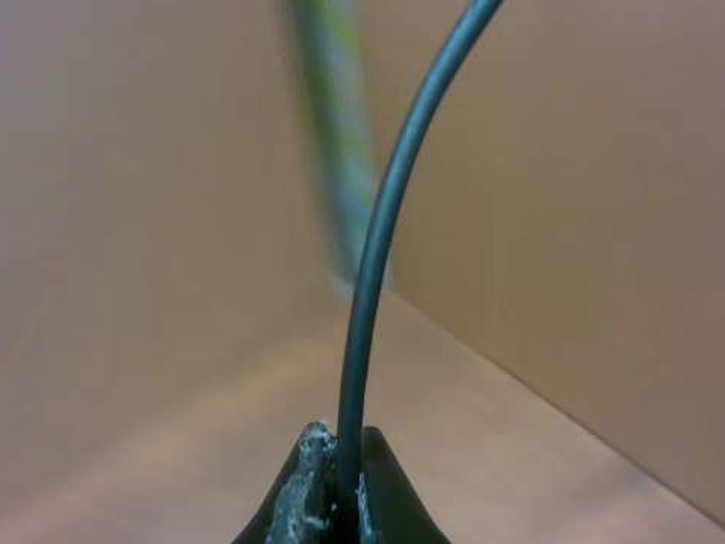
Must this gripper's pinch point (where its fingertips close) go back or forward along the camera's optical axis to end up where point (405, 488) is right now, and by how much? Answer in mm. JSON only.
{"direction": "back", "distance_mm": 27}

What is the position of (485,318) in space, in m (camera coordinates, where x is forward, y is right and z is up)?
(0.548, 0.137, -0.051)

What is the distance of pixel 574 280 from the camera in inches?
16.55

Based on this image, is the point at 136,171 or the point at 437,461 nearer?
the point at 136,171

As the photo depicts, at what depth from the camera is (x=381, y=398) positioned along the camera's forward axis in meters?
0.560

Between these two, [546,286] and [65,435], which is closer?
[546,286]

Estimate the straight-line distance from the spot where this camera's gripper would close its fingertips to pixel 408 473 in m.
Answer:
0.428

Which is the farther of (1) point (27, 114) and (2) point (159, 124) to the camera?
(2) point (159, 124)

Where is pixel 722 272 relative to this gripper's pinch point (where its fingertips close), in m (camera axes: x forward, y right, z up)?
(0.221, 0.233, 0.034)

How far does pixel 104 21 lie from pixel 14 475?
17.43 inches

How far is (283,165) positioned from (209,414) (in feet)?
1.001

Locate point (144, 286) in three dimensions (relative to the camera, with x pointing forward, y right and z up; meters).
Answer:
(0.487, -0.219, -0.014)

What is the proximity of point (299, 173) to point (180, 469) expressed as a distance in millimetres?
350

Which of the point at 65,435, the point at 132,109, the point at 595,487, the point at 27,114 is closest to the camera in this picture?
the point at 27,114

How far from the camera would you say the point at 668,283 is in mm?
351

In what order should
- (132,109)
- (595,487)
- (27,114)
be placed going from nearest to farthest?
(27,114) → (132,109) → (595,487)

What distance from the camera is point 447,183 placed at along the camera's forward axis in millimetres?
493

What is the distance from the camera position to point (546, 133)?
0.369 m

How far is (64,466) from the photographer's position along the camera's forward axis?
51.6cm

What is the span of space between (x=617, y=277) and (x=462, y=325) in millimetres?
231

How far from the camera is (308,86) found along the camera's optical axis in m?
0.506

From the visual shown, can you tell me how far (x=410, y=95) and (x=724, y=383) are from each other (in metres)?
0.350

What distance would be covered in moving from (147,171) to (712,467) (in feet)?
1.791

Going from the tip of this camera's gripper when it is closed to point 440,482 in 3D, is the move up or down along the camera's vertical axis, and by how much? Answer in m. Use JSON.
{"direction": "down", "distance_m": 0.169}

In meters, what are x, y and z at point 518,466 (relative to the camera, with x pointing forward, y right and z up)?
(0.475, 0.151, -0.187)

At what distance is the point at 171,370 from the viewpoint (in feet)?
1.800

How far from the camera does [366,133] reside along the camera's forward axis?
1.847 ft
